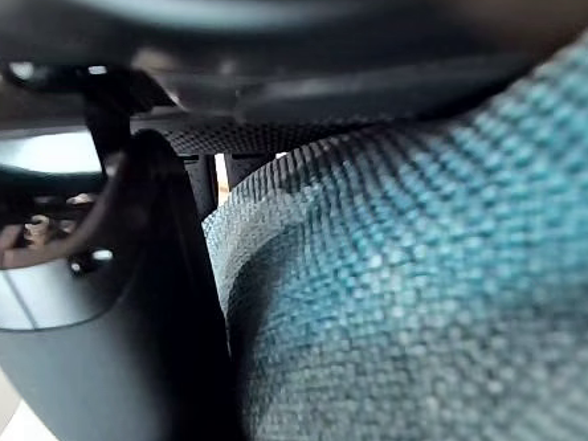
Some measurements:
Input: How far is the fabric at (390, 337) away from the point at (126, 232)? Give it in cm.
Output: ~3.9 cm.
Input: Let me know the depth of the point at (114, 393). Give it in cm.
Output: ~5.8 cm.
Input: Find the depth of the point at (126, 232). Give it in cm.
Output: ~5.2 cm.
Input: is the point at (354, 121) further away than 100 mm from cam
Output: No.
